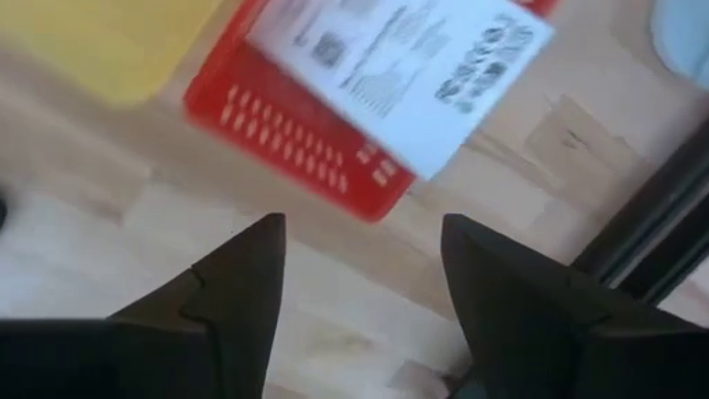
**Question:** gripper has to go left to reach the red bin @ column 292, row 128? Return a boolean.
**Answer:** True

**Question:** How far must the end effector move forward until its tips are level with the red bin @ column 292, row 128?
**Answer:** ~12.0 cm.

